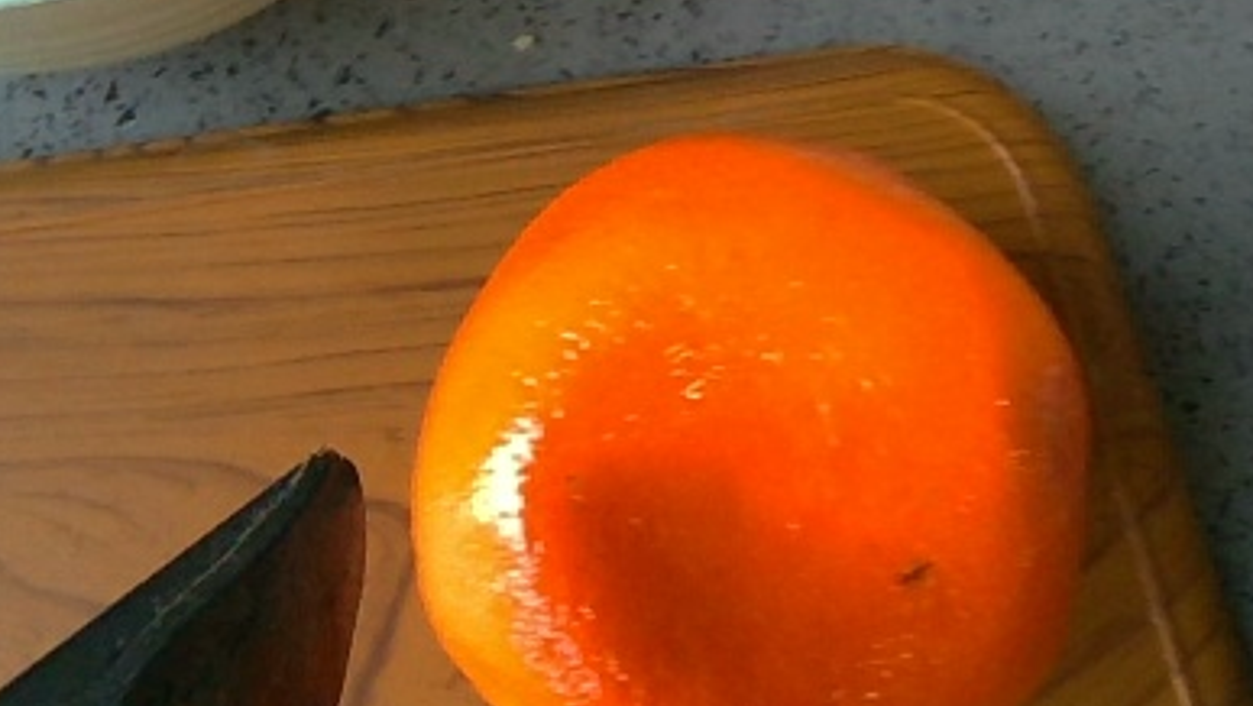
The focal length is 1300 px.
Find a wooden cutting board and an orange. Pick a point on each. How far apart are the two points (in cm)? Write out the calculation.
Wooden cutting board: at (4, 380), depth ≈ 16.6 cm
Orange: at (752, 461), depth ≈ 11.8 cm
Difference across the image ≈ 9.7 cm
Depth difference = 16.6 − 11.8 = 4.8 cm
Distance = √(difference across the image² + depth difference²) = √(9.7² + 4.8²) = 10.8 cm
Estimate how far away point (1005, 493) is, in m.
0.120
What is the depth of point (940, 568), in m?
0.118
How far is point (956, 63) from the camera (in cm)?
21.1
